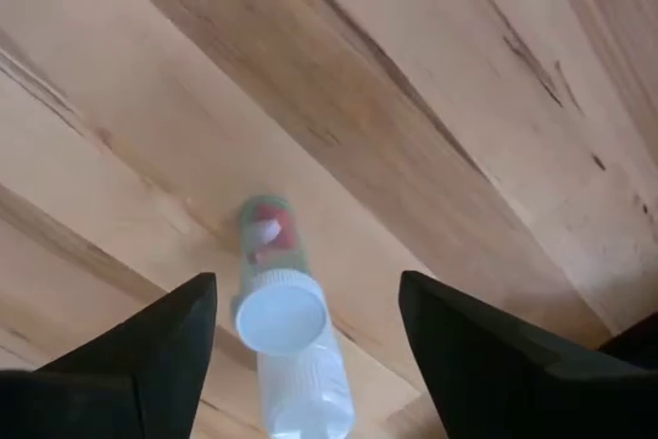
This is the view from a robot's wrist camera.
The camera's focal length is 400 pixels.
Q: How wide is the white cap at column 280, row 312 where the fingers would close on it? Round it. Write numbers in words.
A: one inch
